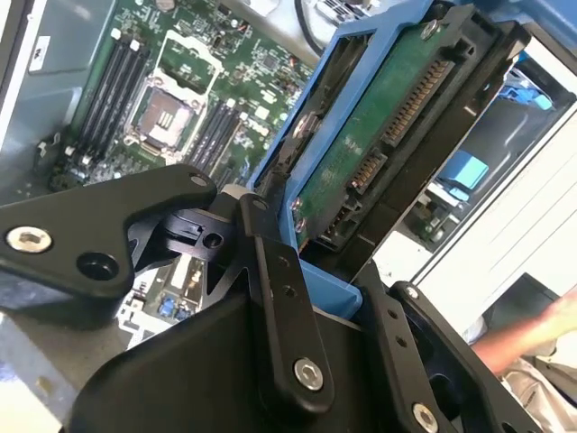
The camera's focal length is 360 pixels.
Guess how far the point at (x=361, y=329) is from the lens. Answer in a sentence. The point at (x=361, y=329) appears at a camera distance of 10 cm.
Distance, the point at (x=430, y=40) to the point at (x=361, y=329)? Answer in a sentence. The real-world distance between the point at (x=430, y=40) and the point at (x=361, y=329) is approximately 9 cm.
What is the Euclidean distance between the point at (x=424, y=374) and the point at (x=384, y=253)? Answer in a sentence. From the point at (x=424, y=374) to the point at (x=384, y=253) it is 29 cm.
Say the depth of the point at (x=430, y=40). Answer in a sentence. The camera sees the point at (x=430, y=40) at a depth of 11 cm.
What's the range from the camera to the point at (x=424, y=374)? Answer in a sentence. As far as I can tell, the point at (x=424, y=374) is 8 cm from the camera.
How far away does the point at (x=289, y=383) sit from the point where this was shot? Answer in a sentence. Relative to the camera, the point at (x=289, y=383) sits at a depth of 6 cm.
